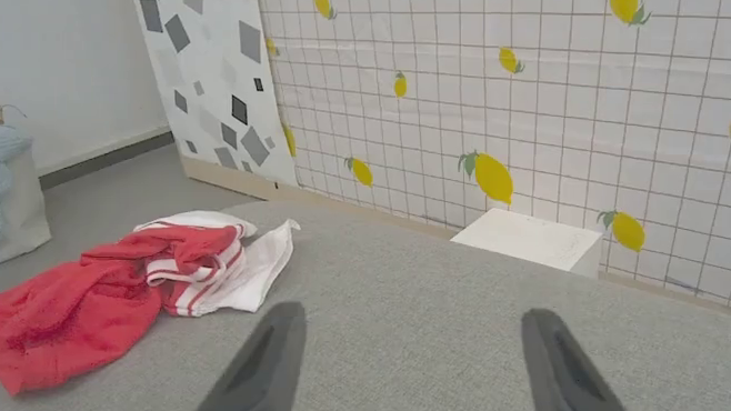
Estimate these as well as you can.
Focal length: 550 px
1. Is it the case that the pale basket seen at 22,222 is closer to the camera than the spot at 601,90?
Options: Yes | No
No
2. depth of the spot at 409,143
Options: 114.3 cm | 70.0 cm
114.3 cm
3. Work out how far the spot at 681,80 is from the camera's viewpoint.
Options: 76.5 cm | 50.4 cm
76.5 cm
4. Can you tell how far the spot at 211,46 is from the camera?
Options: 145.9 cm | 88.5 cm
145.9 cm
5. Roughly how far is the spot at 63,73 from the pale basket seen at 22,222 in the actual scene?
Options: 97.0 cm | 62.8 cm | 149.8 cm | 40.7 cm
62.8 cm
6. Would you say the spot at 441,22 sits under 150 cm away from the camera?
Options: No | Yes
Yes
